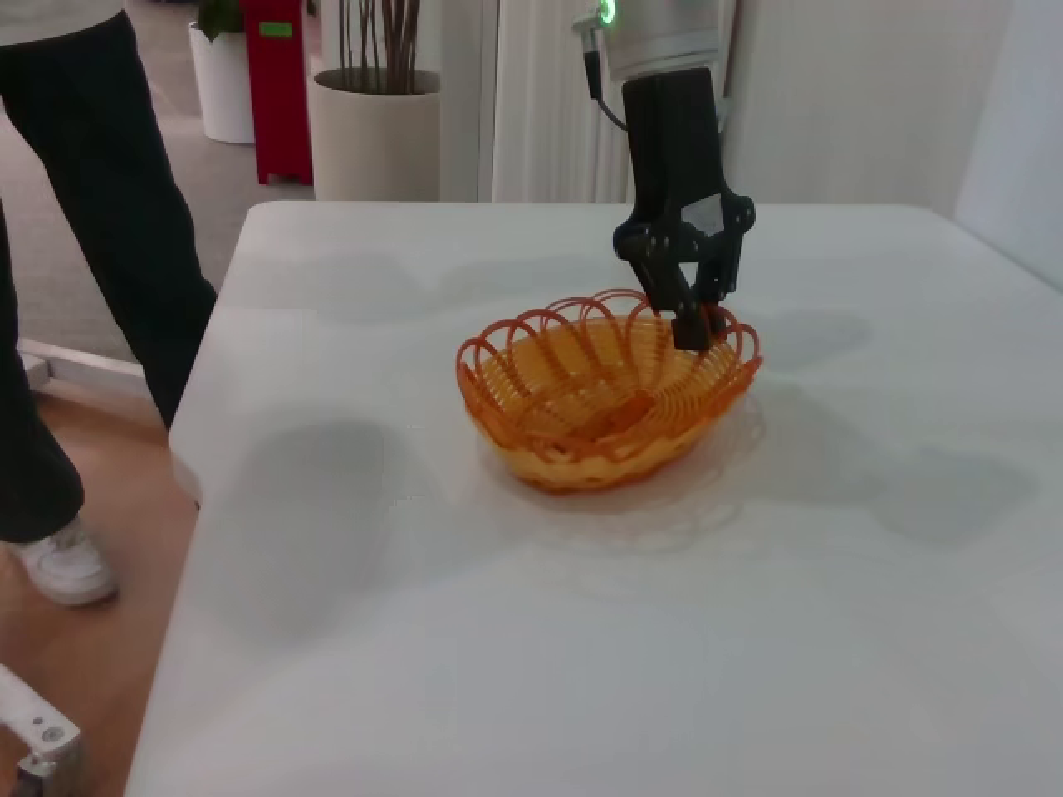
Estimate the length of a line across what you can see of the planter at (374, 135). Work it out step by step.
Real size ~ 30.5 cm
Edge pixels: (311, 135), (439, 135)
Size in the image = 439 - 311 = 128 px
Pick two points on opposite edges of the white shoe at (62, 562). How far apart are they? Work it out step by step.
Real size ~ 11.5 cm
Edge pixels: (47, 538), (87, 603)
Size in the image = sqrt((87 - 47)**2 + (603 - 538)**2) = 76 px
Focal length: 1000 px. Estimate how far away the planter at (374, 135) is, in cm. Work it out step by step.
Depth = focal length * real size / size in the image = 1000 * 30.5 / 128 = 238.3 cm
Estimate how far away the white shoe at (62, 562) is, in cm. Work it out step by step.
Depth = focal length * real size / size in the image = 1000 * 11.5 / 76 = 151.3 cm
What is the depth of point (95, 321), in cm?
233.4
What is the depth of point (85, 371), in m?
2.08
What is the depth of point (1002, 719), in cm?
35.3
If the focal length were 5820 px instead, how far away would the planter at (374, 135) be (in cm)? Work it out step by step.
Depth = focal length * real size / size in the image = 5820 * 30.5 / 128 = 1386.8 cm
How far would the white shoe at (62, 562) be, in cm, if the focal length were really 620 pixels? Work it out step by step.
Depth = focal length * real size / size in the image = 620 * 11.5 / 76 = 93.8 cm
